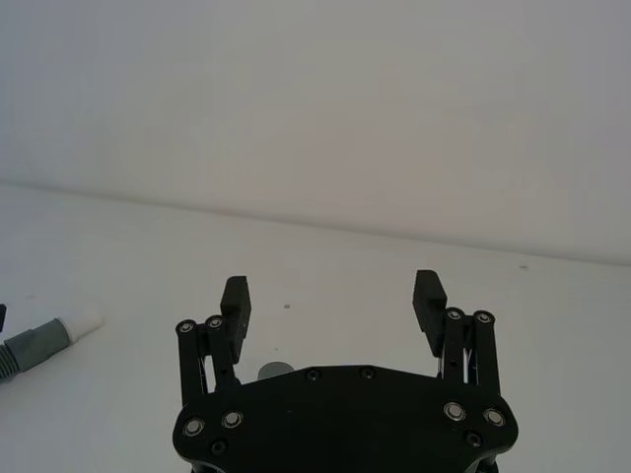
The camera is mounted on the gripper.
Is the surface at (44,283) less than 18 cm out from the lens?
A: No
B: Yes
A
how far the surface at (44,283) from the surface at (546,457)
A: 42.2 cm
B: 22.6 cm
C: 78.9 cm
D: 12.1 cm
A
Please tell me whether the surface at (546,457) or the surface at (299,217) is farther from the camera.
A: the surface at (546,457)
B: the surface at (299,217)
B
